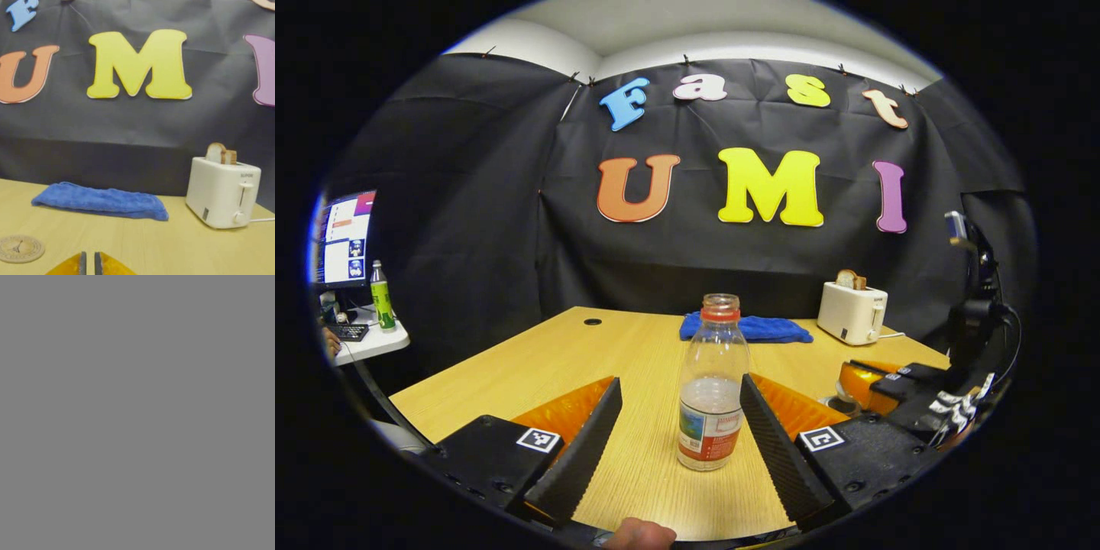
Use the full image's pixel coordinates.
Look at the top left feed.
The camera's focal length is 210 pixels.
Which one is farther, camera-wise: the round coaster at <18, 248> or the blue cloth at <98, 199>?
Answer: blue cloth
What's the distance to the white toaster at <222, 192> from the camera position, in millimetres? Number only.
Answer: 420
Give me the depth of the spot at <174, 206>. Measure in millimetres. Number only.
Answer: 584
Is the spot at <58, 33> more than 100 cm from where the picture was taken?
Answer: no
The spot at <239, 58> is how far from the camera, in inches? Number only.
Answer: 24.1
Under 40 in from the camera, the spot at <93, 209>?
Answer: yes
